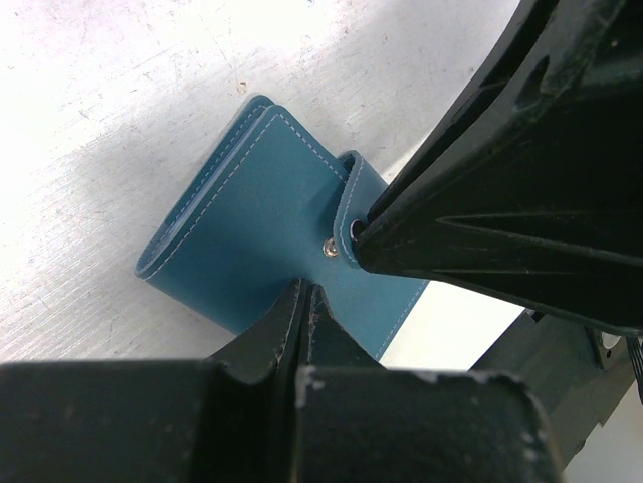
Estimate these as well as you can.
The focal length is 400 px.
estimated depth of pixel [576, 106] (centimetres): 7
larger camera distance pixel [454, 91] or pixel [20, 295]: pixel [454, 91]
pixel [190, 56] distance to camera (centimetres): 13
